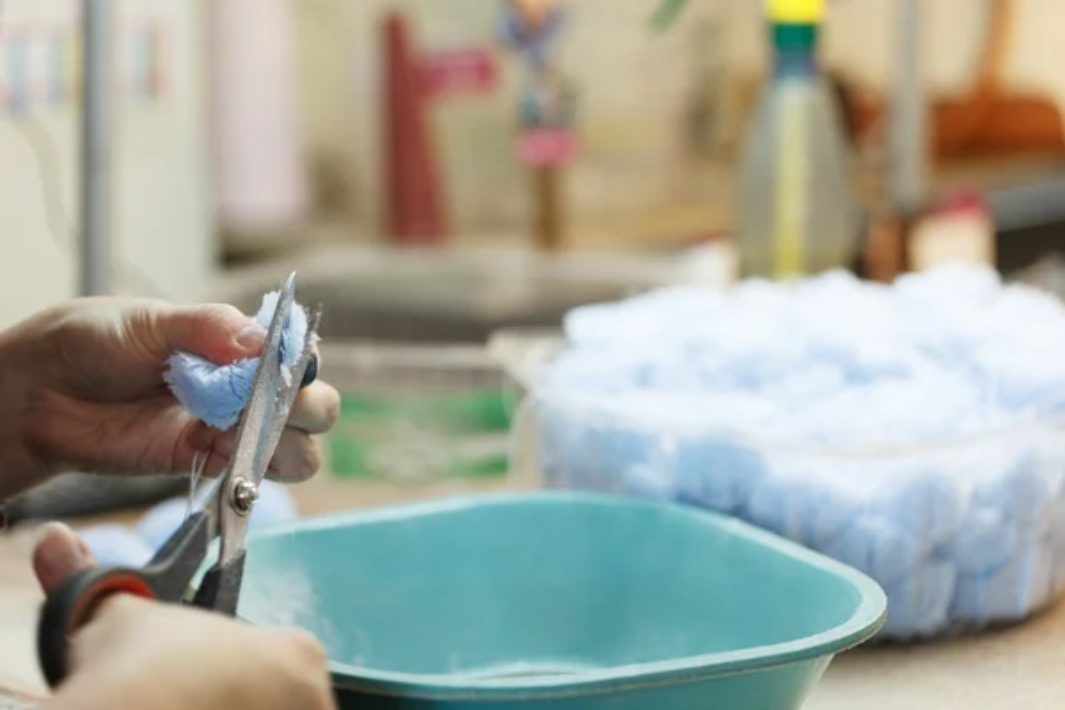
(1) the scissors blade at (258, 428) how wide
Solution: 16 millimetres.
(2) Depth to the scissors handle at (80, 613), please.
Solution: 833 millimetres.
(3) In the real world, how long is the blue pompom at (235, 377)?
Solution: 62 millimetres.
(4) From the camera, how far is the blue pompom at (235, 377)?
Solution: 991 millimetres.
